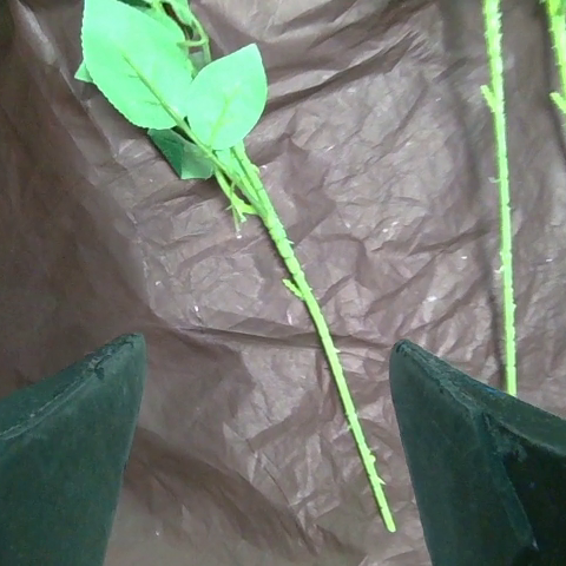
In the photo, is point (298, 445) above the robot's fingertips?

no

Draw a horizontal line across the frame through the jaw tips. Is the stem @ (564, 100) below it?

no

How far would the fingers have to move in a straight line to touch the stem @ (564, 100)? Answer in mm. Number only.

239

